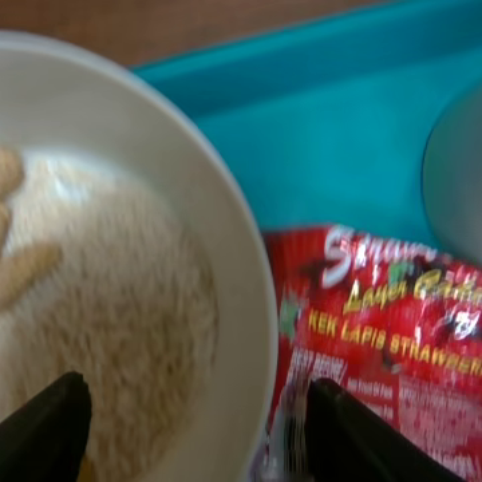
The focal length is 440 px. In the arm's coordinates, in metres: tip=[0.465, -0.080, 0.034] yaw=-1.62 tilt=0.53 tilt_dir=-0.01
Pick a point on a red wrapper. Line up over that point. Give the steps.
Red wrapper: at (399, 335)
Spot straight below the gripper: (196, 376)
Gap right in the image ≈ 0.053 m
Gap up in the image ≈ 0.011 m
Image right, in the arm's axes = (cos(yaw), sin(yaw)) = (cos(-1.62), sin(-1.62)) = (-0.049, -0.999)
Image up, in the arm's axes = (-sin(yaw), cos(yaw)) = (0.999, -0.049)
Move = gap right × image right + gap up × image up = 0.053 × (-0.049, -0.999) + 0.011 × (0.999, -0.049) = (0.008, -0.053) m
Goal = tip + move = (0.465, -0.080) + (0.008, -0.053) = (0.473, -0.133) m
Length of the move = √(0.008² + (-0.053)²) = 0.054 m
Already lined up (within 0.02 m)? 0.054 ≥ 0.02, so no
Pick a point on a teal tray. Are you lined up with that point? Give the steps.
Teal tray: at (332, 121)
Spot straight below the gripper: (196, 376)
Gap right in the image ≈ 0.040 m
Gap up in the image ≈ 0.073 m
Image right, in the arm's axes = (cos(yaw), sin(yaw)) = (cos(-1.62), sin(-1.62)) = (-0.049, -0.999)
Image up, in the arm's axes = (-sin(yaw), cos(yaw)) = (0.999, -0.049)
Move = gap right × image right + gap up × image up = 0.040 × (-0.049, -0.999) + 0.073 × (0.999, -0.049) = (0.071, -0.044) m
Goal = tip + move = (0.465, -0.080) + (0.071, -0.044) = (0.536, -0.124) m
Length of the move = √(0.071² + (-0.044)²) = 0.084 m
Lined up (within 0.02 m)? 0.084 ≥ 0.02, so no
